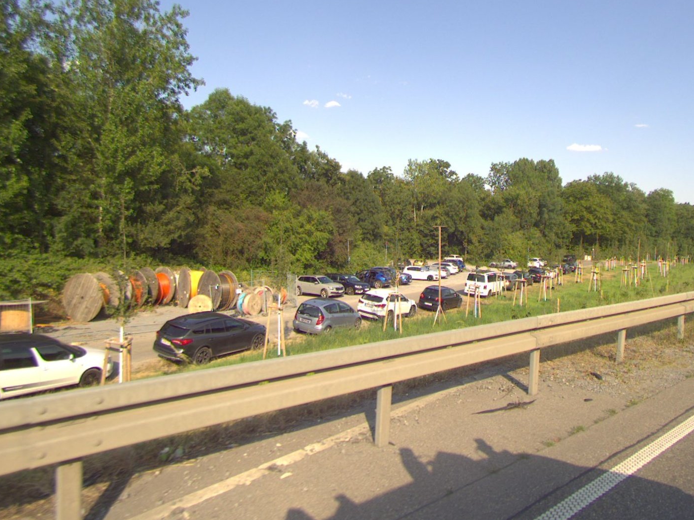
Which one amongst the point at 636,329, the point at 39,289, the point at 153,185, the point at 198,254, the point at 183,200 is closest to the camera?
the point at 636,329

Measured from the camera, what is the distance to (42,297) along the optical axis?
88.4 feet

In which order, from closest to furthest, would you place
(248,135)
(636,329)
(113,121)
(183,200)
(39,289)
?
1. (636,329)
2. (39,289)
3. (113,121)
4. (183,200)
5. (248,135)

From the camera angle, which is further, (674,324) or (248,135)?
(248,135)

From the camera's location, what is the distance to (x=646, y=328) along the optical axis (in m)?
8.19

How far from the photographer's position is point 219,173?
1819 inches

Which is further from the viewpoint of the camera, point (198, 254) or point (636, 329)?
point (198, 254)

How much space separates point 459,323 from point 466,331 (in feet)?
6.36

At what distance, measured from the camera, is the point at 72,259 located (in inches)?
1121

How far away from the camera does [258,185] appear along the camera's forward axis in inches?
1876

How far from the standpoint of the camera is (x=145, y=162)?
32.5 metres

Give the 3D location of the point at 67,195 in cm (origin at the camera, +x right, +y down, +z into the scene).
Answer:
(-1618, -365, 2965)

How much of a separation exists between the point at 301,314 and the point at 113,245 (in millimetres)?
17150

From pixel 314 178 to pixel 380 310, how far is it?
119 feet

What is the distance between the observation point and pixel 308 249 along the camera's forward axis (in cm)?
4209

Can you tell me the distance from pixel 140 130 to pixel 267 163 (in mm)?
19465

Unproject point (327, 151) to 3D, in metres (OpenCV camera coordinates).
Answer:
(-2.28, -12.57, 58.82)

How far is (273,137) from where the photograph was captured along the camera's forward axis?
52.9 m

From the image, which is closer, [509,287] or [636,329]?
[636,329]

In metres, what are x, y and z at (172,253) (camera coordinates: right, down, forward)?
(-14.20, -0.54, 41.35)

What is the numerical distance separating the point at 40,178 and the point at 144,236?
6422 millimetres

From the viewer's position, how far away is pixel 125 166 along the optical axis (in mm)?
29000

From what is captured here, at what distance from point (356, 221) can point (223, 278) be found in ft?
95.5
